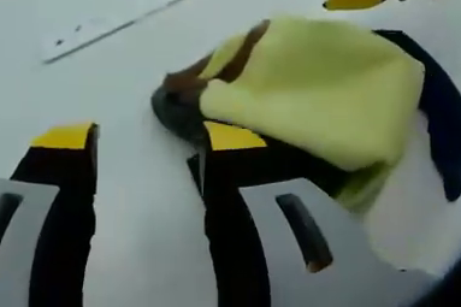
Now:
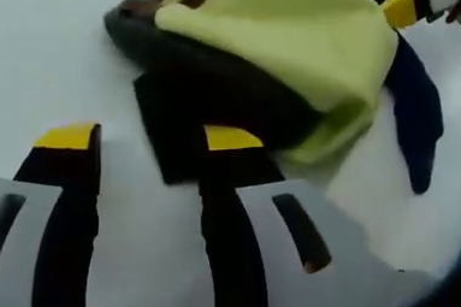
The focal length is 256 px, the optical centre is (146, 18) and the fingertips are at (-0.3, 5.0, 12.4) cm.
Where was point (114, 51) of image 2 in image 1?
[165, 131]
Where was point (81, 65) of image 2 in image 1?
[135, 146]
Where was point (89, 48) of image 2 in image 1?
[142, 130]
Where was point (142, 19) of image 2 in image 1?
[189, 106]
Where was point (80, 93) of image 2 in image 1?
[136, 171]
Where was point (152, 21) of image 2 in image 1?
[198, 108]
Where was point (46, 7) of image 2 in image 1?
[92, 92]
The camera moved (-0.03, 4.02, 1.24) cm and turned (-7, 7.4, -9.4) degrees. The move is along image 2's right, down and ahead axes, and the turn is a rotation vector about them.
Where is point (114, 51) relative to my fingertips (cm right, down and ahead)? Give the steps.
Match in image 1: (165, 131)
Lens distortion: too large to triangulate
Depth by eye ~ 18.7 cm
Right of the camera = (x - centre x) * depth / focal length = (114 - 146) * 18.7 / 256 = -2.3 cm
Down from the camera = (y - centre y) * depth / focal length = (51 - 18) * 18.7 / 256 = 2.4 cm
Offset = (right, down, depth) - fingertips = (-2.3, 2.4, 18.7) - (-0.3, 5.0, 12.4) = (-2.0, -2.6, 6.3) cm
Between the fingers? no
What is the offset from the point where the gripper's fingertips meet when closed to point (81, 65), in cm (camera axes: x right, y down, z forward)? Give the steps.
Match in image 1: (135, 146)
Lens distortion: too large to triangulate
Depth by eye ~ 17.5 cm
Right of the camera ~ -4.6 cm
Down from the camera ~ 3.3 cm
Offset = (right, down, depth) - fingertips = (-4.6, 3.3, 17.5) - (-0.3, 5.0, 12.4) = (-4.3, -1.7, 5.1) cm
Between the fingers? no
